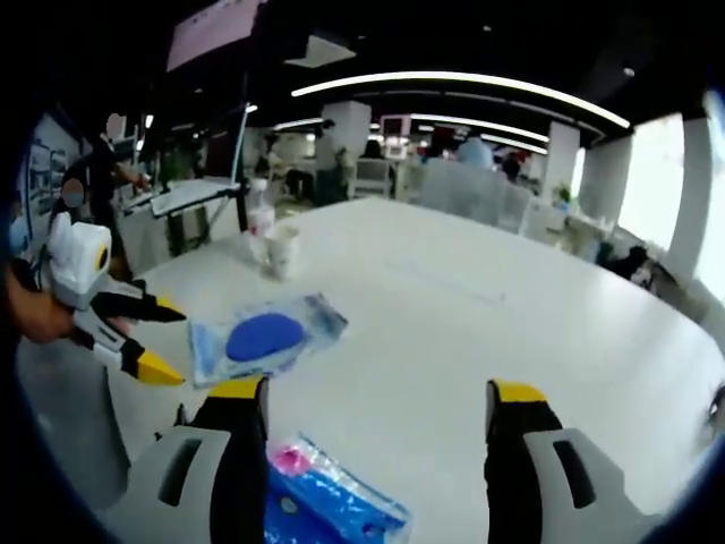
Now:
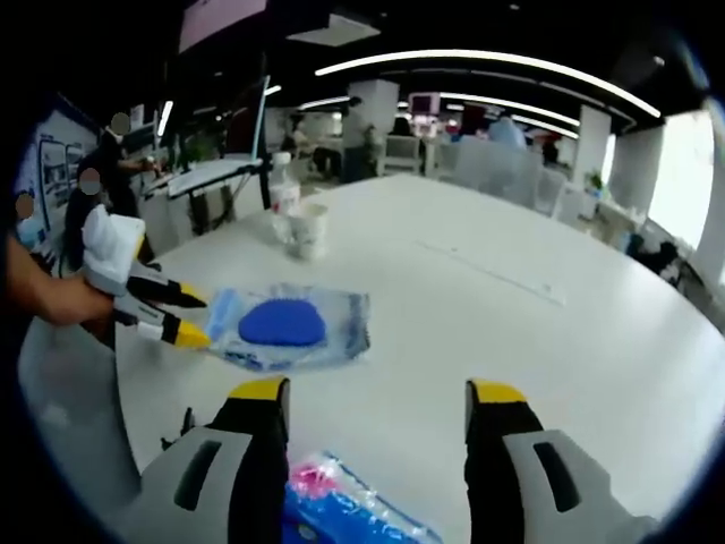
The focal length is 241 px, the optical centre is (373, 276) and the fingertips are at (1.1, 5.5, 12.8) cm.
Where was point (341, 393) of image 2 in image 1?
[316, 390]
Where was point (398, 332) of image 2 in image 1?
[368, 341]
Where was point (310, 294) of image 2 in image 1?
[286, 308]
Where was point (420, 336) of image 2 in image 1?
[389, 344]
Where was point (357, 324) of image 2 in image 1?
[333, 332]
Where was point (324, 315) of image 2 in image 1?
[300, 326]
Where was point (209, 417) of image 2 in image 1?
[193, 414]
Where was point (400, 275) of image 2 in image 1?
[369, 292]
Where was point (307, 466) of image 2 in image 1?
[286, 446]
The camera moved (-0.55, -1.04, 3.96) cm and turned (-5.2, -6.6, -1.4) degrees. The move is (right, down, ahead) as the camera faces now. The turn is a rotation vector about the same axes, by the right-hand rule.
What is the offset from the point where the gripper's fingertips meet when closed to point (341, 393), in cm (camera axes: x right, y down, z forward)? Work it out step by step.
In image 1: (316, 390)
Lens distortion: too large to triangulate
Depth ≈ 21.1 cm
Right of the camera ≈ -3.1 cm
Down from the camera ≈ 11.3 cm
From the fingertips = (right, down, depth) - fingertips = (-3.1, 11.3, 21.1) - (1.1, 5.5, 12.8) = (-4.2, 5.8, 8.3) cm
Between the fingers? no
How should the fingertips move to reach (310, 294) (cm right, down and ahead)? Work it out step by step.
In image 1: (286, 308)
Lens distortion: too large to triangulate
Depth ≈ 32.1 cm
Right of the camera = (x - centre x) × depth / focal length = (310 - 373) × 32.1 / 241 = -8.4 cm
Down from the camera = (y - centre y) × depth / focal length = (294 - 276) × 32.1 / 241 = 2.4 cm
From the fingertips = (right, down, depth) - fingertips = (-8.4, 2.4, 32.1) - (1.1, 5.5, 12.8) = (-9.5, -3.1, 19.3) cm
Between the fingers? no
